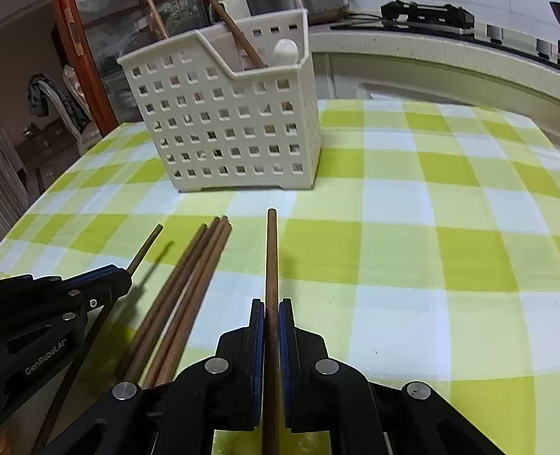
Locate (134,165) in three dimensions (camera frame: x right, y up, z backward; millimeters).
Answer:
(-205, 90, -374)

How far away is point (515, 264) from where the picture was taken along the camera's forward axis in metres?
0.157

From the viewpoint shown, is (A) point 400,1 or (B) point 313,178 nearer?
(B) point 313,178

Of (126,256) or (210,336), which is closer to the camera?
(210,336)

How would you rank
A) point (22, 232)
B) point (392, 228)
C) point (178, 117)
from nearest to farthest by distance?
point (392, 228) < point (178, 117) < point (22, 232)

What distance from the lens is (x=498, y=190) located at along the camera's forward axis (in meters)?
0.214

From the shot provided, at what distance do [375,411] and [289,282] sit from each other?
0.126 metres

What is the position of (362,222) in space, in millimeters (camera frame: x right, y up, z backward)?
(61, 4, -214)

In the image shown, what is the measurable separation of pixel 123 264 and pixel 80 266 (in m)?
0.060

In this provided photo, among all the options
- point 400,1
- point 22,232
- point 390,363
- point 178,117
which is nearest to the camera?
point 390,363

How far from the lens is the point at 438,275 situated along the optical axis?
167 millimetres

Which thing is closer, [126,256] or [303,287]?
[303,287]

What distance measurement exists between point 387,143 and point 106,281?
29.4 centimetres

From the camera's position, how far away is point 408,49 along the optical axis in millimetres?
392

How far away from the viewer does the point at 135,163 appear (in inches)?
14.82

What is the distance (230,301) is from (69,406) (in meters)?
0.138

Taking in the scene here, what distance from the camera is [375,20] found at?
619mm

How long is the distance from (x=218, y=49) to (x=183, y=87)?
48mm

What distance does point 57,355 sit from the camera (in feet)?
0.302

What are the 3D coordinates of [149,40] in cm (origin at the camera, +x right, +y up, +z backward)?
(-57.6, 84.8, -102.6)

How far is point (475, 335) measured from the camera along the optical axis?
131 mm

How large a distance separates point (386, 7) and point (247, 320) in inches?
29.36

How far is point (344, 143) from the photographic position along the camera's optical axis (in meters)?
0.308
